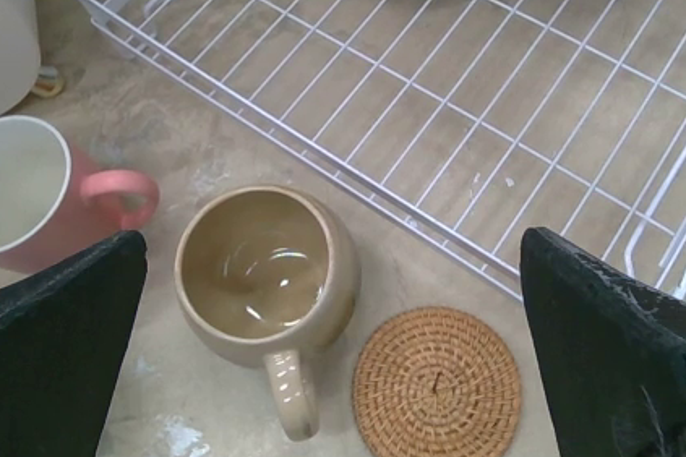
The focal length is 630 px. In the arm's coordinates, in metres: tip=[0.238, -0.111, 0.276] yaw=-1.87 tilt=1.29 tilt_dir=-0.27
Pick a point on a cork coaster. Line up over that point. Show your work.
Cork coaster: pixel (437, 391)
Where the gripper would land: (396, 367)
Error right in the picture ≈ 0.024 m
Error up in the picture ≈ -0.014 m
Picture right, in the arm's axes = (cos(yaw), sin(yaw)) = (cos(-1.87), sin(-1.87)) = (-0.295, -0.956)
Picture up, in the arm's axes = (-sin(yaw), cos(yaw)) = (0.956, -0.295)
Move = error right · picture right + error up · picture up = 0.024 · (-0.295, -0.956) + (-0.014) · (0.956, -0.295) = (-0.020, -0.019) m
Goal = tip + move = (0.238, -0.111) + (-0.020, -0.019) = (0.218, -0.130) m
Length of the move = √((-0.020)² + (-0.019)²) = 0.028 m
Lined up already (within 0.02 m)? 0.028 ≥ 0.02, so no
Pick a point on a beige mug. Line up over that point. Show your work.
Beige mug: pixel (265, 271)
Where the gripper would land: (396, 367)
Error right in the picture ≈ -0.078 m
Error up in the picture ≈ 0.055 m
Picture right, in the arm's axes = (cos(yaw), sin(yaw)) = (cos(-1.87), sin(-1.87)) = (-0.295, -0.956)
Picture up, in the arm's axes = (-sin(yaw), cos(yaw)) = (0.956, -0.295)
Move = error right · picture right + error up · picture up = -0.078 · (-0.295, -0.956) + 0.055 · (0.956, -0.295) = (0.076, 0.058) m
Goal = tip + move = (0.238, -0.111) + (0.076, 0.058) = (0.314, -0.053) m
Length of the move = √(0.076² + 0.058²) = 0.096 m
Lined up already (within 0.02 m)? 0.096 ≥ 0.02, so no
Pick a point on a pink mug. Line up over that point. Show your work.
Pink mug: pixel (2, 203)
Where the gripper would land: (396, 367)
Error right in the picture ≈ -0.234 m
Error up in the picture ≈ 0.090 m
Picture right, in the arm's axes = (cos(yaw), sin(yaw)) = (cos(-1.87), sin(-1.87)) = (-0.295, -0.956)
Picture up, in the arm's axes = (-sin(yaw), cos(yaw)) = (0.956, -0.295)
Move = error right · picture right + error up · picture up = -0.234 · (-0.295, -0.956) + 0.090 · (0.956, -0.295) = (0.155, 0.197) m
Goal = tip + move = (0.238, -0.111) + (0.155, 0.197) = (0.393, 0.086) m
Length of the move = √(0.155² + 0.197²) = 0.251 m
Lined up already (within 0.02 m)? 0.251 ≥ 0.02, so no
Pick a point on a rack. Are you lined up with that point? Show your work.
Rack: pixel (523, 83)
Where the gripper would land: (396, 367)
Error right in the picture ≈ 0.096 m
Error up in the picture ≈ 0.193 m
Picture right, in the arm's axes = (cos(yaw), sin(yaw)) = (cos(-1.87), sin(-1.87)) = (-0.295, -0.956)
Picture up, in the arm's axes = (-sin(yaw), cos(yaw)) = (0.956, -0.295)
Move = error right · picture right + error up · picture up = 0.096 · (-0.295, -0.956) + 0.193 · (0.956, -0.295) = (0.156, -0.149) m
Goal = tip + move = (0.238, -0.111) + (0.156, -0.149) = (0.394, -0.260) m
Length of the move = √(0.156² + (-0.149)²) = 0.216 m
Lined up (within 0.02 m)? 0.216 ≥ 0.02, so no
